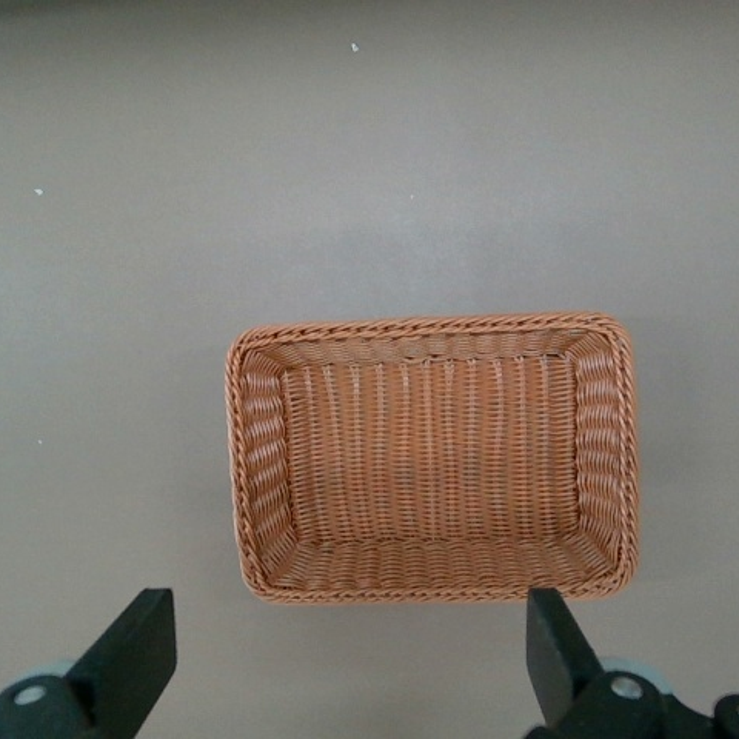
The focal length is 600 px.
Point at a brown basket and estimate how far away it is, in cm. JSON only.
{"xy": [421, 458], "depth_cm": 56.9}
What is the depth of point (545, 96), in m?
0.55
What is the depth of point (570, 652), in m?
0.12
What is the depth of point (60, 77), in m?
0.57
